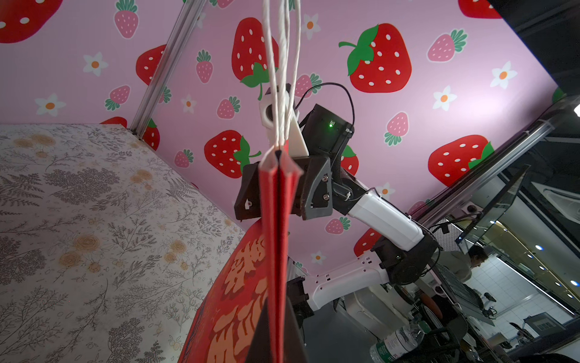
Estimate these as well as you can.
Query: depth check: the surface at (376, 269) vs the surface at (181, 224), which is farther
Format: JSON
Result: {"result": "surface at (181, 224)"}
Query: Let me know the depth of the surface at (335, 148). Give it in cm. No need to be exact. Format: JSON
Result: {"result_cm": 30}
Query: Determine the distance from the surface at (85, 284) to the surface at (425, 12). Give it in cm. No need to be exact. Format: JSON
Result: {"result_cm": 94}
